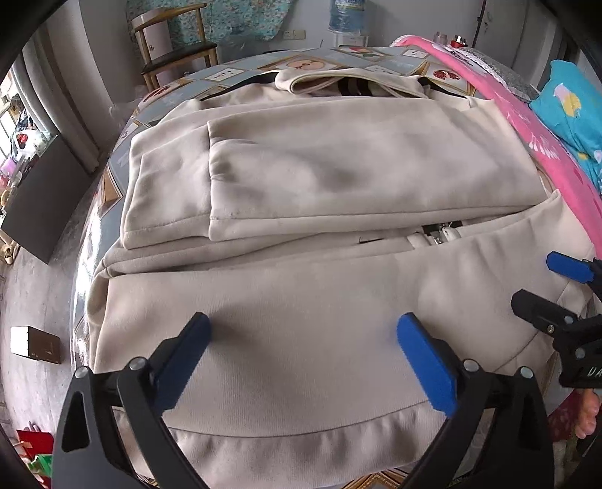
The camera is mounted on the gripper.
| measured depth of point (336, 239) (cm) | 13.5 |
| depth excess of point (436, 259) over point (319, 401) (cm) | 3.1 |
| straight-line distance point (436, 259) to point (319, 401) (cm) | 10.2 |
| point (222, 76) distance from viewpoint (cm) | 29.8 |
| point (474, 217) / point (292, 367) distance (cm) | 16.5 |
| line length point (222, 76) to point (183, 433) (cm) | 45.8 |
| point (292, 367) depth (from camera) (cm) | 10.0 |
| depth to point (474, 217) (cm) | 14.1 |
